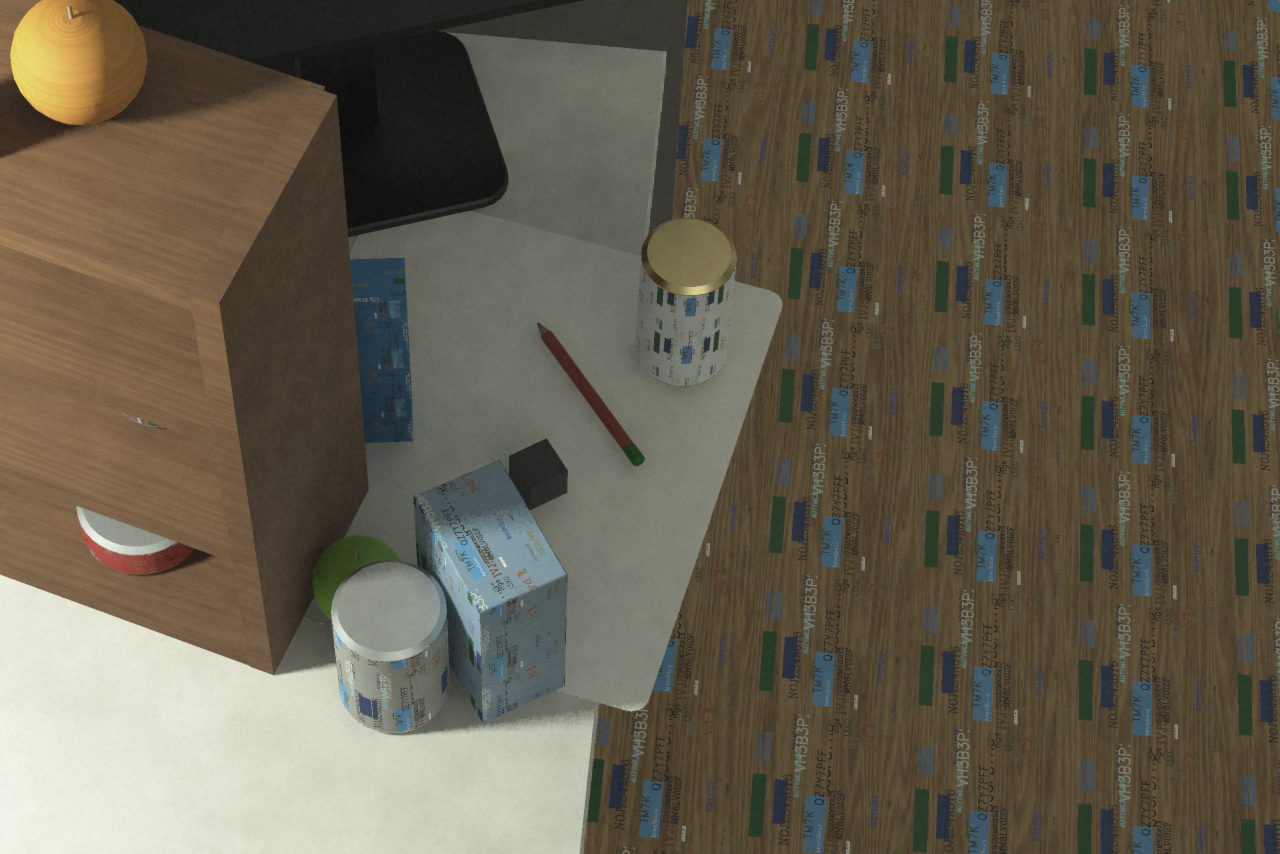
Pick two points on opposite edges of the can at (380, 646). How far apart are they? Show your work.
Physical size ≈ 7.2 cm
Edge pixels: (335, 649), (447, 643)
Size in the image = √((447 − 335)² + (649 − 643)²) = 112 px
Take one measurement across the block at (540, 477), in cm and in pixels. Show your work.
Physical size ≈ 4.0 cm
Edge pixels: (526, 448), (551, 499)
Size in the image = √((551 − 526)² + (499 − 448)²) = 57 px
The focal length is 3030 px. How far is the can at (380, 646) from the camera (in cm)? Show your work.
Depth = focal length × physical size ÷ size in the image = 3030 × 7.2 ÷ 112 = 194.8 cm
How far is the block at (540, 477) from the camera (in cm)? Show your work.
Depth = focal length × physical size ÷ size in the image = 3030 × 4.0 ÷ 57 = 212.6 cm
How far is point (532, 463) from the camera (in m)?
2.096
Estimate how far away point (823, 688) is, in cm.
310.9
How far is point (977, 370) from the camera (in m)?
3.327
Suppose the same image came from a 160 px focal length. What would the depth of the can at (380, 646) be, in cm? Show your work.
Depth = focal length × physical size ÷ size in the image = 160 × 7.2 ÷ 112 = 10.3 cm
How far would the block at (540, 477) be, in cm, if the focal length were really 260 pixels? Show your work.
Depth = focal length × physical size ÷ size in the image = 260 × 4.0 ÷ 57 = 18.2 cm
